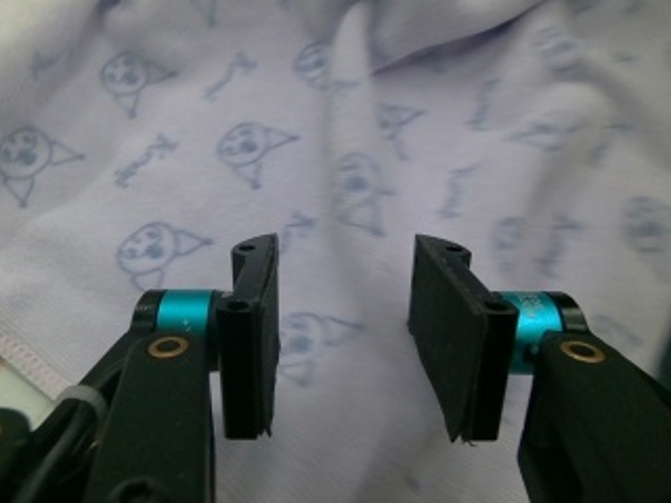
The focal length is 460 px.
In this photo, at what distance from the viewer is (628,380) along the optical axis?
2.58 inches

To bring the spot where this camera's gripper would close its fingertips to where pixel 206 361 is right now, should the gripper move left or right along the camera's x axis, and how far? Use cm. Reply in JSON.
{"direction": "left", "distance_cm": 2.0}

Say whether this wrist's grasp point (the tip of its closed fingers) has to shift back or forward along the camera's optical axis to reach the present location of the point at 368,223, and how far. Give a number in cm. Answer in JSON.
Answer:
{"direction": "forward", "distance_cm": 3.8}

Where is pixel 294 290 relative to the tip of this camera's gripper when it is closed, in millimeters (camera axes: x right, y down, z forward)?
(-14, 5, 29)

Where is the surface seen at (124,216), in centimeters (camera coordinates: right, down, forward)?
(-7.1, -1.2, 14.9)

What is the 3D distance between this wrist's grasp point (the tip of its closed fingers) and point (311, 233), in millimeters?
42

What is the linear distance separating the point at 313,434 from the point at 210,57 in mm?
153

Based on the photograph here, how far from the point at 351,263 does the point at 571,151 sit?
3.78 inches

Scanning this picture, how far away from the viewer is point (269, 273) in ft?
0.286

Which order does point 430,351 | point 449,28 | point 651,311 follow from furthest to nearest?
point 449,28, point 651,311, point 430,351

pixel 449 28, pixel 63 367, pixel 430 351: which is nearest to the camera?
pixel 430 351

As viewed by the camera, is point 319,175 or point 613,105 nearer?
point 319,175

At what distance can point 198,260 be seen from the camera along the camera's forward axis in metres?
0.144

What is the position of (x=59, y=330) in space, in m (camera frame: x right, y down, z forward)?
(-0.083, 0.024, 0.130)

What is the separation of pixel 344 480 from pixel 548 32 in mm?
191

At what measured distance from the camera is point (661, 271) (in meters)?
0.160

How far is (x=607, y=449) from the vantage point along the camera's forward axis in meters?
0.054

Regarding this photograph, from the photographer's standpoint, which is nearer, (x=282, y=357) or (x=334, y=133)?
(x=282, y=357)

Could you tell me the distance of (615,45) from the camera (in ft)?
0.676

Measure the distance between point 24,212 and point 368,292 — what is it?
118mm

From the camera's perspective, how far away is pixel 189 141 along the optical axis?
0.166 meters

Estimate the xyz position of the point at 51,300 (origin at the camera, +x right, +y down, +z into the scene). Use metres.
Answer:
(-0.088, 0.015, 0.134)

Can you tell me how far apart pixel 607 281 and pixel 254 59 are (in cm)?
15.6

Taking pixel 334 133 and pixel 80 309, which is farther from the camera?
pixel 334 133

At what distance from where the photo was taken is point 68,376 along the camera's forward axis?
12.4cm

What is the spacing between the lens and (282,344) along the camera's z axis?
0.440 ft

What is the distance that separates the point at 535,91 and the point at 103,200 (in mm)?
171
